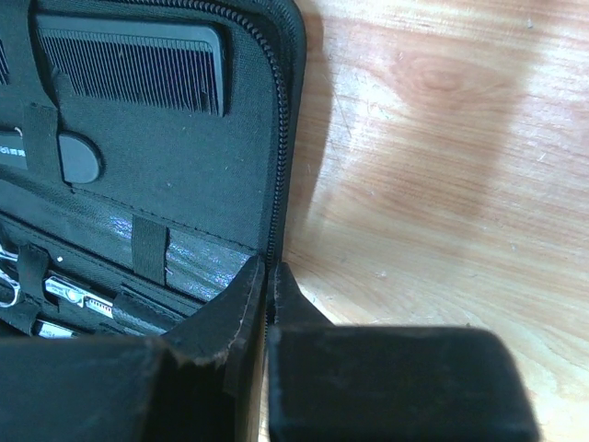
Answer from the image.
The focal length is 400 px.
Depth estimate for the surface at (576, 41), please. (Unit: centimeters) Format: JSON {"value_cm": 9.0}
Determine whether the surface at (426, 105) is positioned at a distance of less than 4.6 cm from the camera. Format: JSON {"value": false}
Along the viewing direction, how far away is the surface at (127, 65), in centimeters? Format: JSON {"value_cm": 12.9}
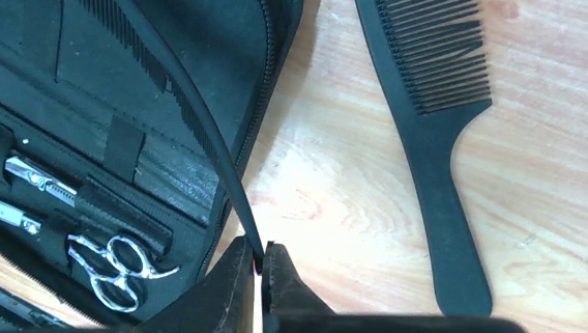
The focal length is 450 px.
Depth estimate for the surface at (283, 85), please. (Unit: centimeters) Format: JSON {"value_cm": 17.6}
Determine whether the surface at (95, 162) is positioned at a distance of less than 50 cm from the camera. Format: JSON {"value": true}
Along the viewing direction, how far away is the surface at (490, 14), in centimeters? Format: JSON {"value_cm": 14.3}
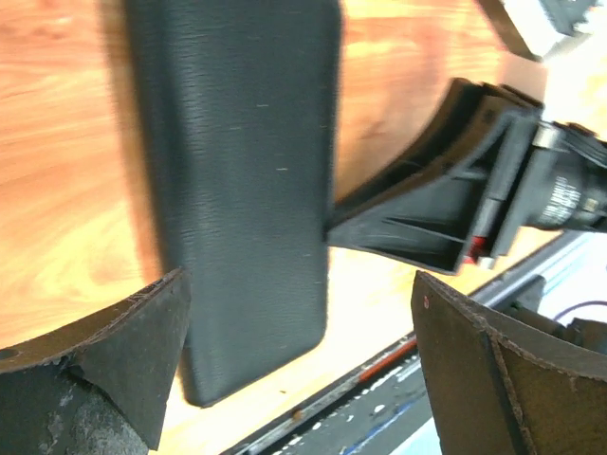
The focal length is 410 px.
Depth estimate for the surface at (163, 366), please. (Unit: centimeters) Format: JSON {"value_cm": 11.9}
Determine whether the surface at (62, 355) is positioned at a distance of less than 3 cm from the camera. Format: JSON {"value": false}
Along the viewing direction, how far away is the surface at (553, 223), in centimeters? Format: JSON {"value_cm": 23.7}
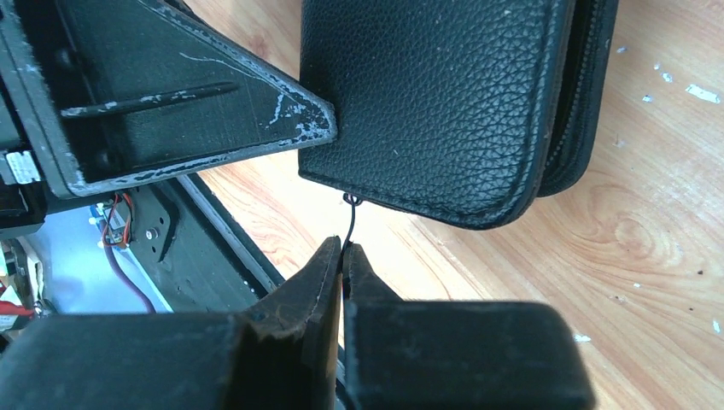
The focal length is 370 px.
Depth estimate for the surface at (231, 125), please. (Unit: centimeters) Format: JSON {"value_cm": 12.2}
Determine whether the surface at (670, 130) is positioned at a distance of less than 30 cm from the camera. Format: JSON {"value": true}
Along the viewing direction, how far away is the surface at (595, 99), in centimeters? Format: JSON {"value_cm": 10.6}
